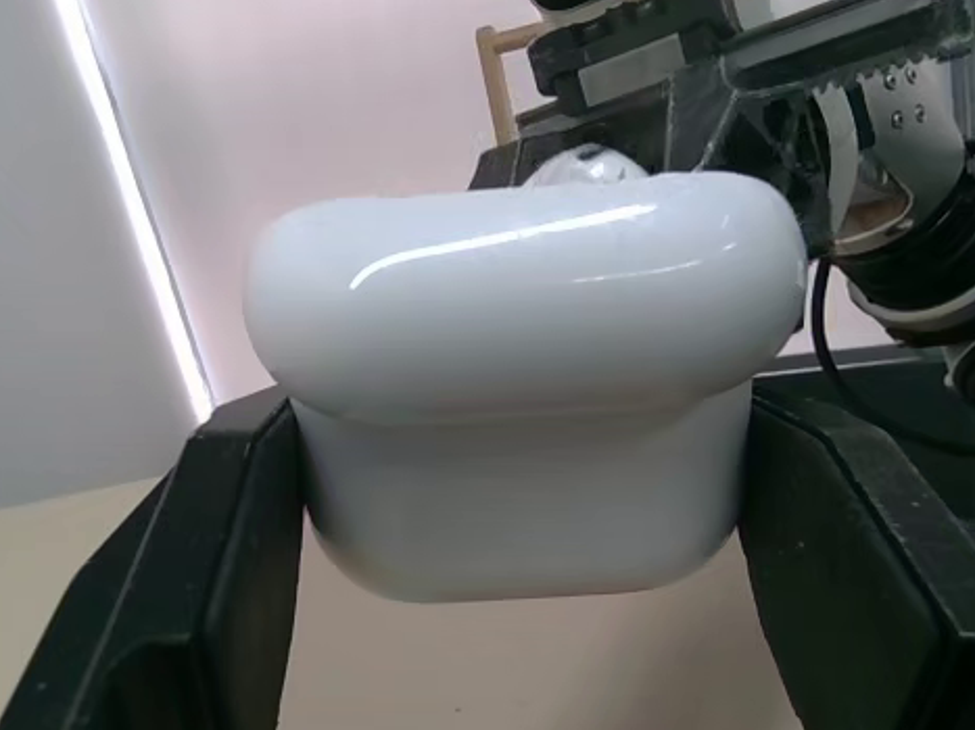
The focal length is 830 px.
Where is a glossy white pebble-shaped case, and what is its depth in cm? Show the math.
Position in the image: (529, 397)
Endpoints: (292, 408), (752, 375)
Size in the image = √((752 - 292)² + (408 - 375)²) = 461 px
True size ≈ 4.7 cm
Depth = focal length · true size / size in the image = 830 · 4.7 / 461 = 8.5 cm
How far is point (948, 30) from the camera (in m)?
0.116
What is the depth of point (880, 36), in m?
0.119
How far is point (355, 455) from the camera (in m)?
0.089
